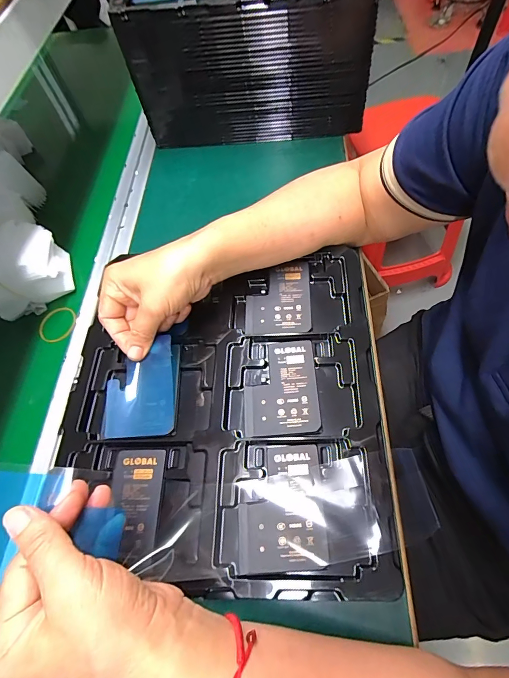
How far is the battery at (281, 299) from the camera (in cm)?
37.3
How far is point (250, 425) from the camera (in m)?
0.321
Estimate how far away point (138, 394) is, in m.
0.315
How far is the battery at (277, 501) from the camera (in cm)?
28.3
